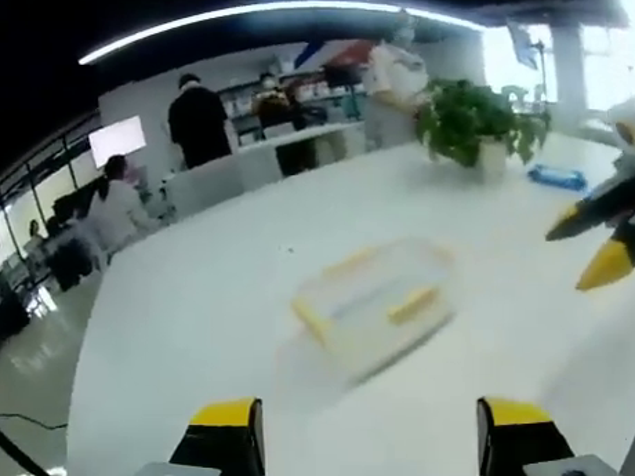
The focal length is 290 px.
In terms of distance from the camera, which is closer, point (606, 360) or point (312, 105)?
point (606, 360)

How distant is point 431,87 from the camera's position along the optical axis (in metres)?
0.75

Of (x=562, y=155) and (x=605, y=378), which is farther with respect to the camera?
(x=562, y=155)

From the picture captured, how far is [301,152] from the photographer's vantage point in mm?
3628

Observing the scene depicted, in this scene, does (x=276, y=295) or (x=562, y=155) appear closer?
(x=276, y=295)

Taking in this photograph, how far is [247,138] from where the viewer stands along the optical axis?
4.44 meters

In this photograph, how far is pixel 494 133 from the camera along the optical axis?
2.029ft

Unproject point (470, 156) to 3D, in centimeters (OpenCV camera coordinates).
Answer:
(38.8, -22.3, 67.6)

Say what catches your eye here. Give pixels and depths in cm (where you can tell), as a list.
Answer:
- potted plant [476,123]: 60.4 cm
- clear plastic food container [373,300]

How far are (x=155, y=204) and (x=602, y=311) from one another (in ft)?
12.68

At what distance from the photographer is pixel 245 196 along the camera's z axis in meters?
1.05

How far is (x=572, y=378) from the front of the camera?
0.18 meters

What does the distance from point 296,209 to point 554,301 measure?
640 mm

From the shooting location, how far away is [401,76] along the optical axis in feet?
4.51

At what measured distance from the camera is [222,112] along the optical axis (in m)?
2.11

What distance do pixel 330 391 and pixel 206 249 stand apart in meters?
0.52

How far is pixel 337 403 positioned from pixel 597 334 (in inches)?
12.10

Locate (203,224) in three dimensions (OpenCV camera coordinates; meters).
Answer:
(-0.362, -0.049, 0.884)
